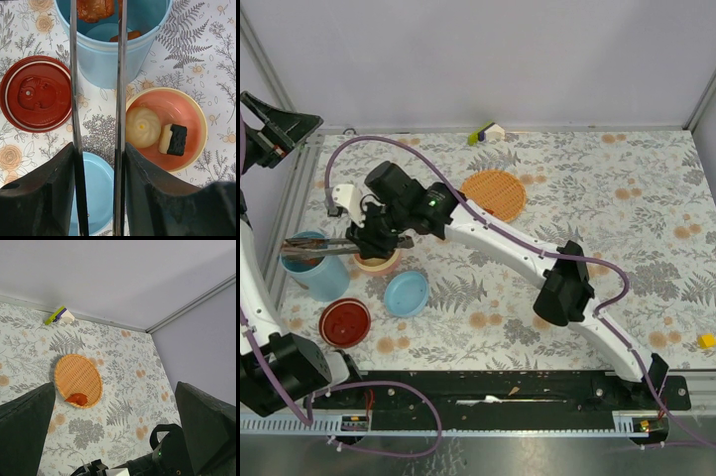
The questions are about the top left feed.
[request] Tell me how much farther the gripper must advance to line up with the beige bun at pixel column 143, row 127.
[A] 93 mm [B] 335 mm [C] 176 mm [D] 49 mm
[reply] A
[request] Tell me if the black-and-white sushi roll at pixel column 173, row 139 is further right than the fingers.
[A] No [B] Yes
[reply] B
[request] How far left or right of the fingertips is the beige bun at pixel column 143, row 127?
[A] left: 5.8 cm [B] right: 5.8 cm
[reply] B
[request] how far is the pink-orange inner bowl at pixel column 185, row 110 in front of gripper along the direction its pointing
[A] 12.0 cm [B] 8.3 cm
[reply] A
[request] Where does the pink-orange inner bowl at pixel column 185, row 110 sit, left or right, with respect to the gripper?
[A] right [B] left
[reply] A
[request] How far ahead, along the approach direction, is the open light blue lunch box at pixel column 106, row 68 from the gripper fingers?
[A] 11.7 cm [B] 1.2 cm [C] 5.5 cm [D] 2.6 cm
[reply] A
